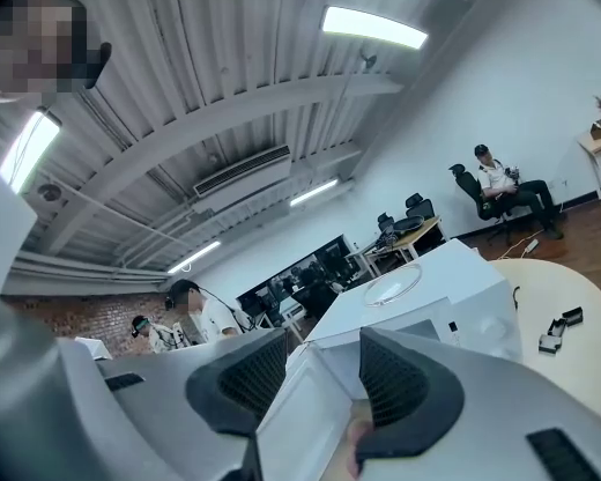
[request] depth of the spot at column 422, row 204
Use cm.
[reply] ~241.1 cm.
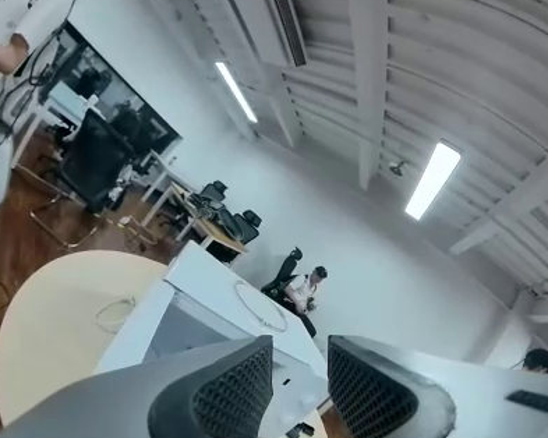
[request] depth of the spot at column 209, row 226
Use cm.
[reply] ~232.0 cm.
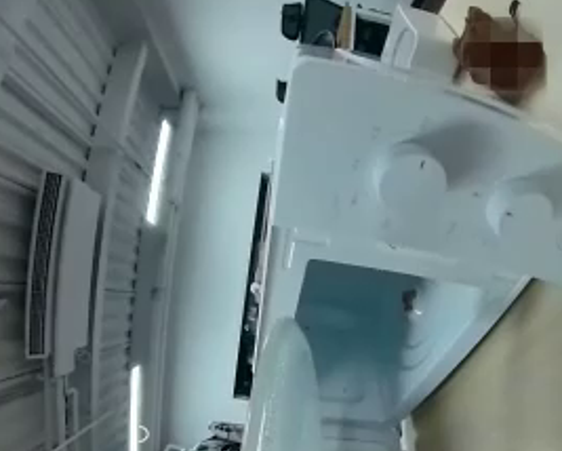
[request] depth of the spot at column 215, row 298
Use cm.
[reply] ~435.6 cm.
